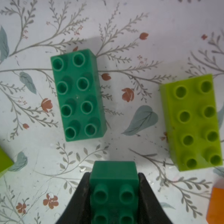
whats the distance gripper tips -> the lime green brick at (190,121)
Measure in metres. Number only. 0.07
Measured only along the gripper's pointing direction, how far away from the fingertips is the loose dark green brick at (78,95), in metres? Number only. 0.03
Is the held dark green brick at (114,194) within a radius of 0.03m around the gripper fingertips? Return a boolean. true
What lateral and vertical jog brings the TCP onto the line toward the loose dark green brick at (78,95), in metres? 0.03 left and 0.05 up
